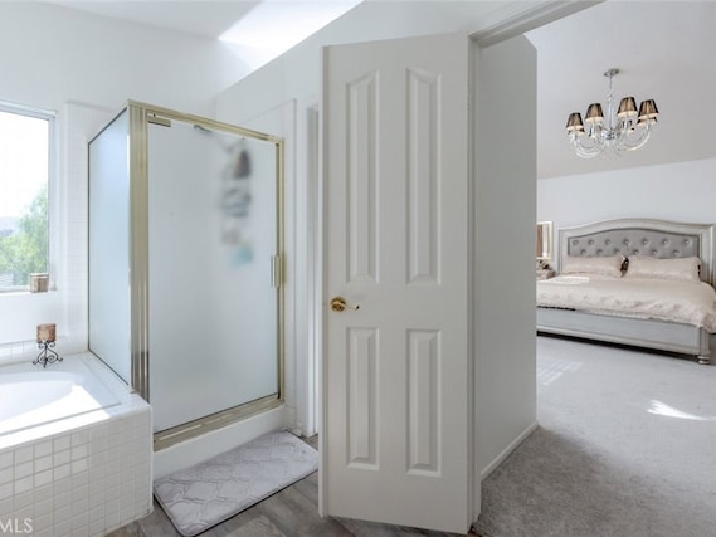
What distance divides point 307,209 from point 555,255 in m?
5.57

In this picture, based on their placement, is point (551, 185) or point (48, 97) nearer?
point (48, 97)

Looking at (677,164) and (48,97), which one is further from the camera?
(677,164)

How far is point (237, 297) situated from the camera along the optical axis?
7.57 ft

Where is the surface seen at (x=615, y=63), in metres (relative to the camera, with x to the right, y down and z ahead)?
(1.98, -1.57, 2.96)

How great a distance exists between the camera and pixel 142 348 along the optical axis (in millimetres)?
1927

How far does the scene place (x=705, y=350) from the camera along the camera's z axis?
357cm

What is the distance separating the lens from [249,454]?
6.96ft

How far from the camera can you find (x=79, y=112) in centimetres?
236

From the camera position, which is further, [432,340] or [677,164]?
[677,164]

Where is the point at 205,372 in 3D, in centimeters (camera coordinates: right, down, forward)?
(-86, 59, 218)

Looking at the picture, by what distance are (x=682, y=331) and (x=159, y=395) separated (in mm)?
4414

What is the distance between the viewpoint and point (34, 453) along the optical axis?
4.57 ft

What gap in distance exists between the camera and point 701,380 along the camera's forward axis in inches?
124

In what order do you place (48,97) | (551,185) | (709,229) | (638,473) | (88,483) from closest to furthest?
1. (88,483)
2. (638,473)
3. (48,97)
4. (709,229)
5. (551,185)

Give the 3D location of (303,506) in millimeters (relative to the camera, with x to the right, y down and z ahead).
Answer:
(-236, 1039, 1691)

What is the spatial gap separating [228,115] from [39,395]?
2.09 metres

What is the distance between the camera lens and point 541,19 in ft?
4.56

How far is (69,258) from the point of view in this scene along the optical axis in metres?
2.35

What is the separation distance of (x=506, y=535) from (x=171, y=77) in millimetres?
3271

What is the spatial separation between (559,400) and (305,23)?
3.22 m

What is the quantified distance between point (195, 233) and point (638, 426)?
2.89 metres

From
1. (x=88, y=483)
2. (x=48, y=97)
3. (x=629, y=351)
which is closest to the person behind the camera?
(x=88, y=483)
